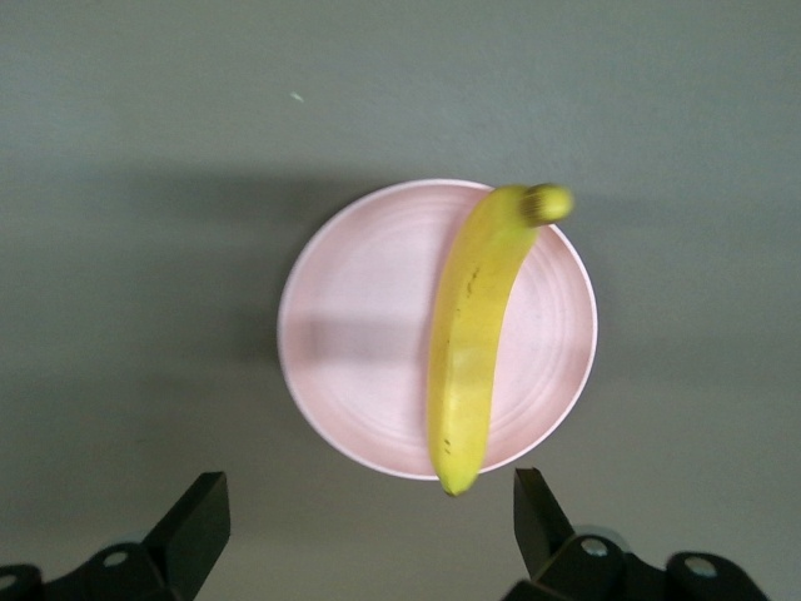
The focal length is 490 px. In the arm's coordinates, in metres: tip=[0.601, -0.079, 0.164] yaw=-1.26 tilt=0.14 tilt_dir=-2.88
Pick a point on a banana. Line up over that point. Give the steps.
Banana: at (496, 237)
Going straight down, the gripper lands at: (385, 332)
Offset right in the image ≈ 0.066 m
Offset up in the image ≈ 0.063 m
Image right, in the arm's axes = (cos(yaw), sin(yaw)) = (cos(-1.26), sin(-1.26)) = (0.306, -0.952)
Image up, in the arm's axes = (-sin(yaw), cos(yaw)) = (0.952, 0.306)
Move = offset right · image right + offset up · image up = 0.066 · (0.306, -0.952) + 0.063 · (0.952, 0.306) = (0.080, -0.044) m
Goal = tip + move = (0.601, -0.079) + (0.080, -0.044) = (0.681, -0.123) m
Distance to move = √(0.080² + (-0.044)²) = 0.091 m
Already lined up (within 0.02 m)? 0.091 ≥ 0.02, so no
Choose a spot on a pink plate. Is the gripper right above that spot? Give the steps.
Pink plate: at (357, 299)
Going straight down, the gripper lands at: (385, 332)
Offset right in the image ≈ -0.018 m
Offset up in the image ≈ 0.023 m
Image right, in the arm's axes = (cos(yaw), sin(yaw)) = (cos(-1.26), sin(-1.26)) = (0.306, -0.952)
Image up, in the arm's axes = (-sin(yaw), cos(yaw)) = (0.952, 0.306)
Move = offset right · image right + offset up · image up = -0.018 · (0.306, -0.952) + 0.023 · (0.952, 0.306) = (0.016, 0.024) m
Goal = tip + move = (0.601, -0.079) + (0.016, 0.024) = (0.617, -0.055) m
Distance to move = √(0.016² + 0.024²) = 0.029 m
Lined up (within 0.02 m)? 0.029 ≥ 0.02, so no
